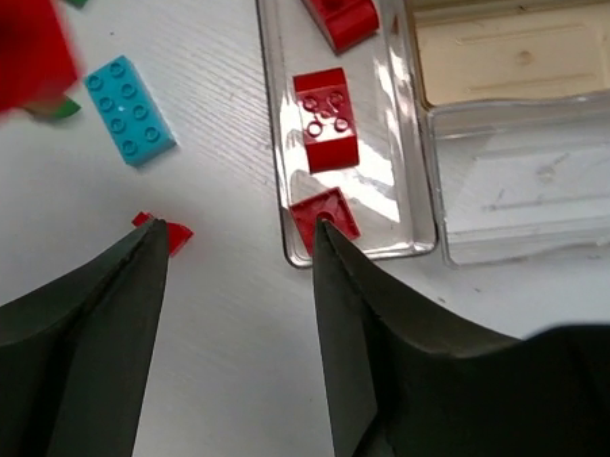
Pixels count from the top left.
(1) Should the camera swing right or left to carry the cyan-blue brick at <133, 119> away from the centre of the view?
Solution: right
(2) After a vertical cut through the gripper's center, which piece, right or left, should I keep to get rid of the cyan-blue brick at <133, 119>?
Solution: right
